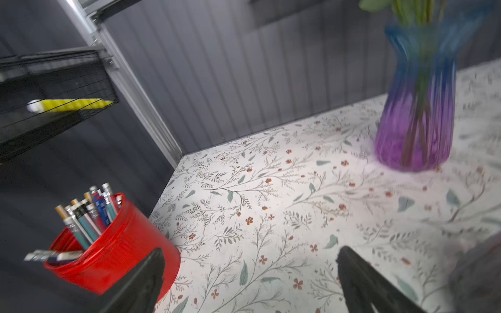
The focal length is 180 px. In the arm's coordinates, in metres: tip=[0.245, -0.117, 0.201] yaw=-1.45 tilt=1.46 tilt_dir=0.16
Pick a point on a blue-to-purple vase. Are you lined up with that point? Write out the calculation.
Blue-to-purple vase: at (417, 108)
Going straight down, the gripper lands: below the image
Error right in the image: about 0.240 m
Error up in the image: about 0.199 m
Image right, in the arm's axes = (cos(yaw), sin(yaw)) = (cos(-1.45), sin(-1.45)) = (0.121, -0.993)
Image up, in the arm's axes = (-sin(yaw), cos(yaw)) = (0.993, 0.121)
Move = error right * image right + error up * image up = 0.240 * (0.121, -0.993) + 0.199 * (0.993, 0.121) = (0.227, -0.214) m
Target = tip + move = (0.245, -0.117) + (0.227, -0.214) = (0.472, -0.331) m
Length of the move = sqrt(0.227^2 + (-0.214)^2) = 0.312 m
Lined up (within 0.02 m)? 0.312 >= 0.02, so no
